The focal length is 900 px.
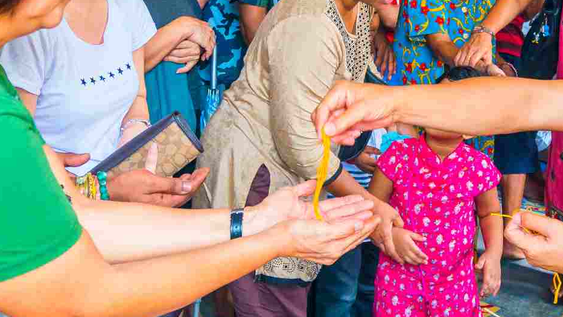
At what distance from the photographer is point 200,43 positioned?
2514 mm

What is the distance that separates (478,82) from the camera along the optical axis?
1.90m

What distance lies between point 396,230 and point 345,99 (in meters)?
0.89

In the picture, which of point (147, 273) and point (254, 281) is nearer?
point (147, 273)

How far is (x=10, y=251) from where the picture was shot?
42.3 inches

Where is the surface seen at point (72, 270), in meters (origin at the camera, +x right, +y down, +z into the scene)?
(-0.24, 0.13, 1.13)

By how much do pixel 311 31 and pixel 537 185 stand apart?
2.51 meters

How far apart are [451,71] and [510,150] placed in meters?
0.56

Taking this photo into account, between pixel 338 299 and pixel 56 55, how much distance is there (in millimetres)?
1311

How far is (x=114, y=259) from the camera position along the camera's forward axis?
155cm

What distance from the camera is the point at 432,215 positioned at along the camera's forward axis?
8.60 feet

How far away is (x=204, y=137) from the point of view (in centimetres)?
261

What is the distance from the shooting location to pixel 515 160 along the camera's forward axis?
149 inches

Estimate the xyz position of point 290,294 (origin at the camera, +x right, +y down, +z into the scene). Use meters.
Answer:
(0.03, 0.37, 2.54)

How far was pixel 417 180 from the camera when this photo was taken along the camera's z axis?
2.64 meters

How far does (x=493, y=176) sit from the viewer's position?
2761 millimetres

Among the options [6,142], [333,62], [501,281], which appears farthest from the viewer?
[501,281]

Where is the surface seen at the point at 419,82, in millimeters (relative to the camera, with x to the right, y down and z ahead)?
(529, -291, 3418)

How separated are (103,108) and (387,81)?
163cm

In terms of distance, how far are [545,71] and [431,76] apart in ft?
1.69

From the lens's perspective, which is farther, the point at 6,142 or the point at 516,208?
the point at 516,208

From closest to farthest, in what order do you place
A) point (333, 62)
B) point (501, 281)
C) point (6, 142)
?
point (6, 142) → point (333, 62) → point (501, 281)

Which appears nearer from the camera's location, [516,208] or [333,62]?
[333,62]
